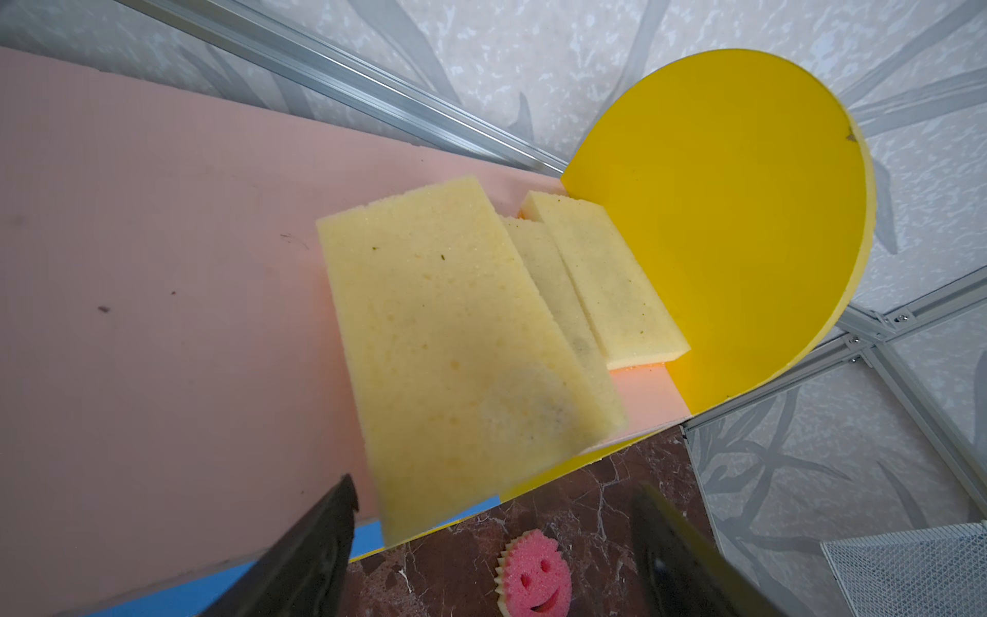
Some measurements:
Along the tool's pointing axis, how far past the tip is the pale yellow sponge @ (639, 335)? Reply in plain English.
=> Depth-wise, along the approach, the pale yellow sponge @ (639, 335) lies in front of the fingers by 10.1 cm.
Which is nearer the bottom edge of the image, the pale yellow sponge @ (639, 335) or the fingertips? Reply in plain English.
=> The fingertips are closer to the bottom edge than the pale yellow sponge @ (639, 335).
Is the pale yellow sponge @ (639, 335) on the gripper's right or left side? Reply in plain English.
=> To line up with the pale yellow sponge @ (639, 335), the gripper must shift right.
